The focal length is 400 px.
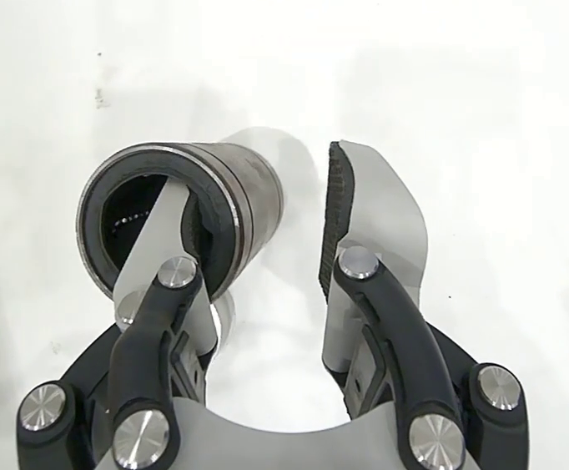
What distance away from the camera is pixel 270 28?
164 mm

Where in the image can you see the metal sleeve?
[250,216]

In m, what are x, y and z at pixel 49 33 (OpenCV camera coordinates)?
(-0.114, -0.094, 0.183)

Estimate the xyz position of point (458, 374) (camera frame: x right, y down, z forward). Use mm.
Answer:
(31, 26, 76)

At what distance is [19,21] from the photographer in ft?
0.60

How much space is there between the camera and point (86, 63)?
0.18m

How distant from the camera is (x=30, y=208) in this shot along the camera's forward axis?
0.669 ft

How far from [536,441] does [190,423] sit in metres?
0.18

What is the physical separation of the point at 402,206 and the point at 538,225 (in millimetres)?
103

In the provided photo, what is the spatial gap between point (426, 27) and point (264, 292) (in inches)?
5.37

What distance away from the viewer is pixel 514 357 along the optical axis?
0.18 m

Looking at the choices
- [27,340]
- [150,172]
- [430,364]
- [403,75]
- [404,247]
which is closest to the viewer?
[430,364]

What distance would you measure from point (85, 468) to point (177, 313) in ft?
0.09

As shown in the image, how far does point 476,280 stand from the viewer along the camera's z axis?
0.565ft

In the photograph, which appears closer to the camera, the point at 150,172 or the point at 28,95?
the point at 150,172

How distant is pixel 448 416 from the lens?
0.06 metres

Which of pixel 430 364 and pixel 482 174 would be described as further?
pixel 482 174

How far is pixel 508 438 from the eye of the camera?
66mm
